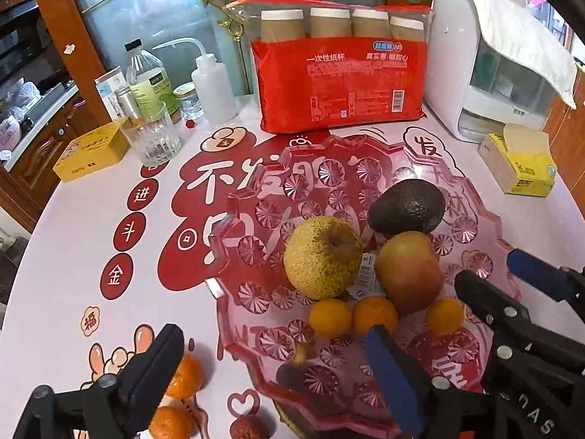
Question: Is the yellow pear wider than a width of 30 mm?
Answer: yes

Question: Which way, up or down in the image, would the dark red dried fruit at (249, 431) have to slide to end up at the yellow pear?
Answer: up

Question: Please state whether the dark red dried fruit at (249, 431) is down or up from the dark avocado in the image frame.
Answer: down

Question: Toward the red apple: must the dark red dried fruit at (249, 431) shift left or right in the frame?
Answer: right

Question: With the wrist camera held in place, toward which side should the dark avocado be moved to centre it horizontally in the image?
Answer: left

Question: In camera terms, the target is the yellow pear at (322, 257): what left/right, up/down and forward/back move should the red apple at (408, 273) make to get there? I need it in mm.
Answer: left: 69, up: 12, forward: 8

